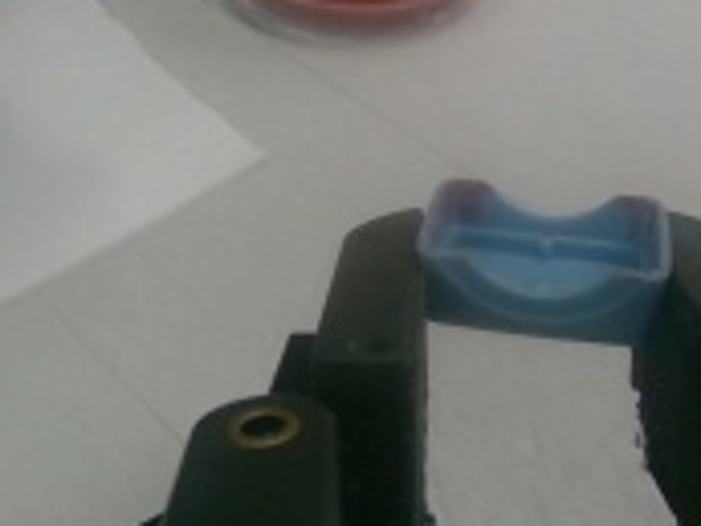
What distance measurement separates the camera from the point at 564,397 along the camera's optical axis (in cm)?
16.8

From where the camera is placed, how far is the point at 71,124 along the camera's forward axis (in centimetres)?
22.5

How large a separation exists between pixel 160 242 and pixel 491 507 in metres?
0.092

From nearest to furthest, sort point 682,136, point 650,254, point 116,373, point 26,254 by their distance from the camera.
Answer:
point 650,254
point 116,373
point 26,254
point 682,136

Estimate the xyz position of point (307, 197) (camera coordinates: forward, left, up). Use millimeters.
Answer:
(206, 9, 15)

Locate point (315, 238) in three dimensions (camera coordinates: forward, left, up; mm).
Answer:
(198, 7, 6)

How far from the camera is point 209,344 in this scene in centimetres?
17.9

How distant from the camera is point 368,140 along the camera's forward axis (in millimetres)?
220

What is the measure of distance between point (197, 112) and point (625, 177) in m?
0.108

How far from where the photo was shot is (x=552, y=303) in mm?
79

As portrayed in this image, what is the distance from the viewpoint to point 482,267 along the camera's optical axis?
0.080 metres

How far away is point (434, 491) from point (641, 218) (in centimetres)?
8.7

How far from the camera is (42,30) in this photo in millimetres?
252

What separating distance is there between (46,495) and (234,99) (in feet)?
0.364

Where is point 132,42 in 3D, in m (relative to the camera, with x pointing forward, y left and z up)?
(0.248, 0.059, 0.060)

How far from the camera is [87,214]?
0.669 feet

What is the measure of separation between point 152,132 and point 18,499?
0.318 ft

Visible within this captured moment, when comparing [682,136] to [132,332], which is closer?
[132,332]

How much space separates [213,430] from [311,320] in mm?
121

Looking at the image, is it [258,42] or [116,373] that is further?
[258,42]

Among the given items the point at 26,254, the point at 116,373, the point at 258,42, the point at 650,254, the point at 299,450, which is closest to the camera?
the point at 299,450

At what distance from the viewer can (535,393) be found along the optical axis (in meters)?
0.169

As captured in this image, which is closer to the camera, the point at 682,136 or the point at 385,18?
the point at 682,136
